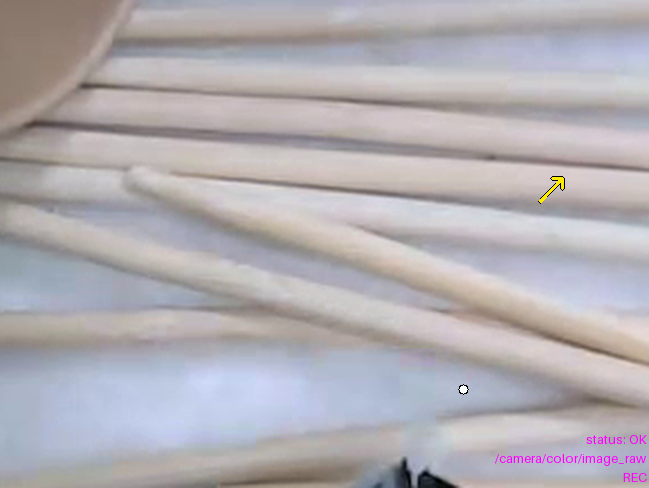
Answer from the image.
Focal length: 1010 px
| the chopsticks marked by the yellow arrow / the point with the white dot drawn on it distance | 1.3 inches |
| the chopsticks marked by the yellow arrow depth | 5.6 inches |
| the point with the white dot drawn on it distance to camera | 5.5 inches |
